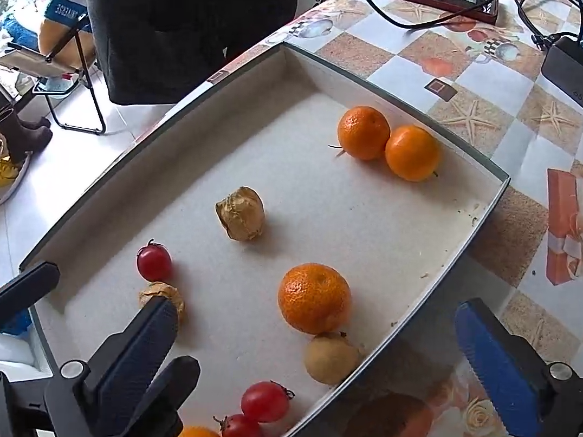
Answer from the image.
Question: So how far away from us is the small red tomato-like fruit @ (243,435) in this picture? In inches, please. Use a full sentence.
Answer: Along the camera's viewing axis, the small red tomato-like fruit @ (243,435) is 5.4 inches out.

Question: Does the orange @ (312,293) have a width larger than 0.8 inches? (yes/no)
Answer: Yes

